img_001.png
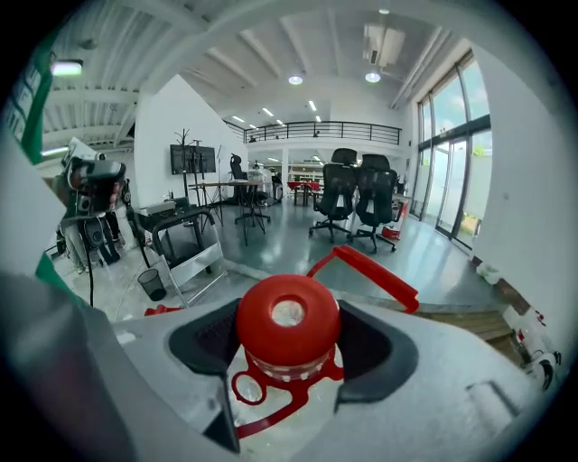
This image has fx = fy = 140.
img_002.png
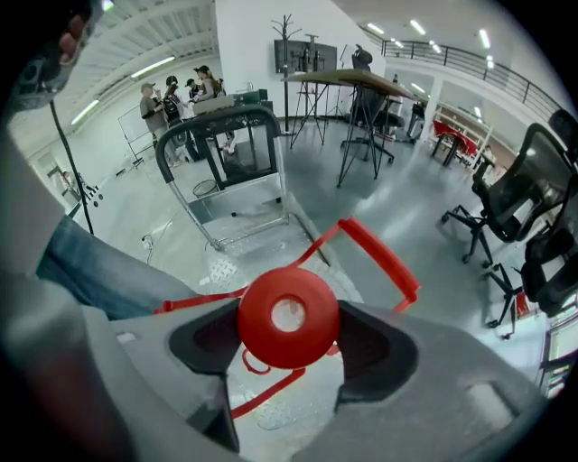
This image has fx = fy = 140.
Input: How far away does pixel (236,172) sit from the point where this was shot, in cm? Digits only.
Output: 101
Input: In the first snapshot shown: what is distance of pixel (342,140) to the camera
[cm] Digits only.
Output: 486
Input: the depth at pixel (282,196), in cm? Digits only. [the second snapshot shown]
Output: 73
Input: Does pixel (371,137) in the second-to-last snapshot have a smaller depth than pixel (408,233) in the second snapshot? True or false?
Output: false
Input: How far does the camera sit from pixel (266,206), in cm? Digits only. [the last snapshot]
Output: 122
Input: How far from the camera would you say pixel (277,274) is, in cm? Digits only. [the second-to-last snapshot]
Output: 115
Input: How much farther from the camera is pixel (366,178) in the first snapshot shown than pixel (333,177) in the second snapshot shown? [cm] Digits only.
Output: 34
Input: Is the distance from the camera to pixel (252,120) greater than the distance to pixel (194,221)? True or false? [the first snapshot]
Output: true
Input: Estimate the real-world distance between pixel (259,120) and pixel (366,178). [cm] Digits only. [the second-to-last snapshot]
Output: 739
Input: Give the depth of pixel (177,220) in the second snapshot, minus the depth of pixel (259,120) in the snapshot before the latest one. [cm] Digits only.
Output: -473
